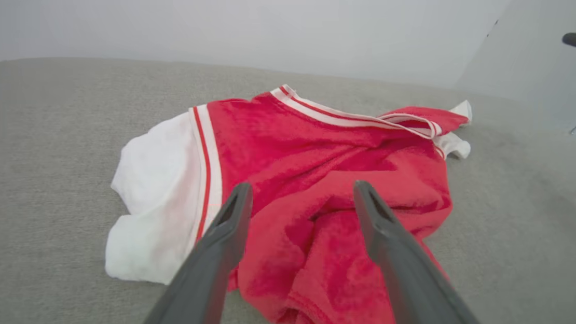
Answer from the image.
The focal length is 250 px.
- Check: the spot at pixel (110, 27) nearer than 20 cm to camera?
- nope
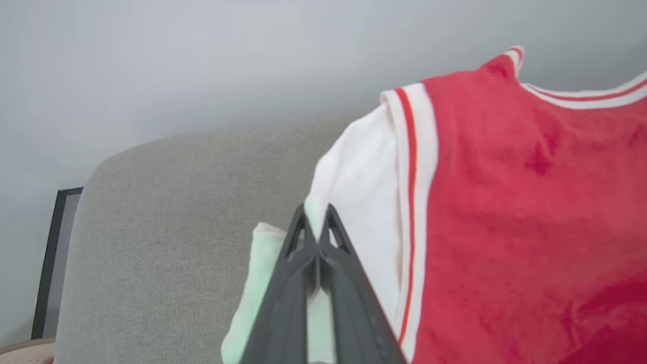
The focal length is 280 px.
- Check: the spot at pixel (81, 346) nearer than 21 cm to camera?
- nope
